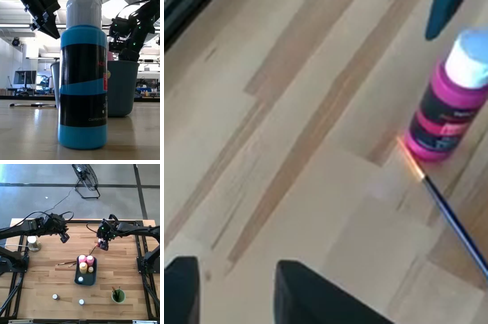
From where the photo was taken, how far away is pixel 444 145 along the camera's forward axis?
1.292 feet

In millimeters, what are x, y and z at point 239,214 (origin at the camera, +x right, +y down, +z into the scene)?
(-57, 34, 375)

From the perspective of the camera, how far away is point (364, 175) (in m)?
0.402

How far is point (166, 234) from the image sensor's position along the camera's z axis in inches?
14.21

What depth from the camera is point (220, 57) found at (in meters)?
0.438

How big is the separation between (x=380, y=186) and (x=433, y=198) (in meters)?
0.034

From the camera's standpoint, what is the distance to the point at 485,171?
0.415 m

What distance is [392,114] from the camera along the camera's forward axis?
429 millimetres

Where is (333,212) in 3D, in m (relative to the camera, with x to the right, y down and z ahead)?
(0.003, 0.033, 0.385)

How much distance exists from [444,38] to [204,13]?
0.604 ft

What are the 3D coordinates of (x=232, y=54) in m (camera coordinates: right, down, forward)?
(-0.072, -0.082, 0.440)

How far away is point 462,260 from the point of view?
38.0cm

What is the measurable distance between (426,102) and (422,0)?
0.477 feet

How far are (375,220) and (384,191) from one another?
22mm

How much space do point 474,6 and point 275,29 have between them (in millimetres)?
155

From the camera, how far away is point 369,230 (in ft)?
1.252

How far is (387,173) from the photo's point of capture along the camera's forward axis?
0.405 meters

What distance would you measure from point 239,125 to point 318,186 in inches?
2.80
